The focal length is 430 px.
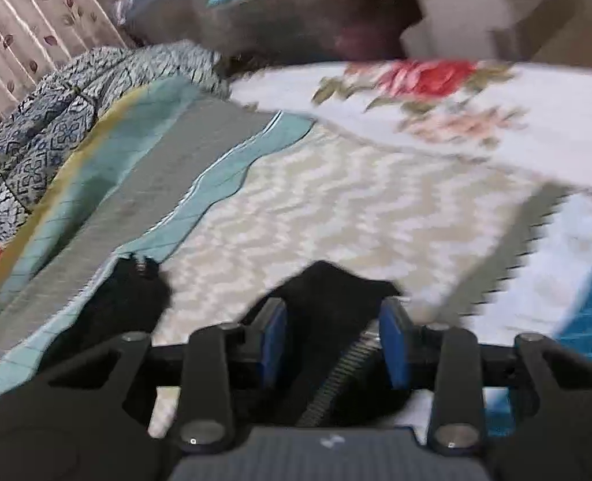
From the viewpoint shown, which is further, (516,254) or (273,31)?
(273,31)

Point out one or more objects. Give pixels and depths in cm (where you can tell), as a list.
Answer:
- black cloth (126,297): 37.3 cm
- pants (332,291)

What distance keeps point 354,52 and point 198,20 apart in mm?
467

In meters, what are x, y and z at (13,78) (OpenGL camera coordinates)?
(-0.875, 0.466, -1.046)

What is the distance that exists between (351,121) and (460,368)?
1.197 feet

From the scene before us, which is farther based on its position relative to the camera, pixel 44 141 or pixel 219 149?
pixel 44 141

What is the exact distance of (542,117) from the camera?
278 mm

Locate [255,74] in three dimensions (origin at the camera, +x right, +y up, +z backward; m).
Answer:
(-0.072, 0.281, -0.698)

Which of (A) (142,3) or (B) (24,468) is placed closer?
(B) (24,468)

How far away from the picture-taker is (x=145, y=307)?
0.356 meters

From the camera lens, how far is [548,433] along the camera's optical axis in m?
0.051

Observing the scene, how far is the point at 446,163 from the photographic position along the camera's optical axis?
0.294 m

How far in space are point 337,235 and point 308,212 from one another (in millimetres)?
46

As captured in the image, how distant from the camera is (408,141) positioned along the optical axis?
339mm

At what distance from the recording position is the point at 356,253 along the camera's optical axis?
0.282 meters

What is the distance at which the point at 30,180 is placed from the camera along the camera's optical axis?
646 mm

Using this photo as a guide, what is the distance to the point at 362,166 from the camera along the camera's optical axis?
345mm

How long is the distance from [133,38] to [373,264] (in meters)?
1.269
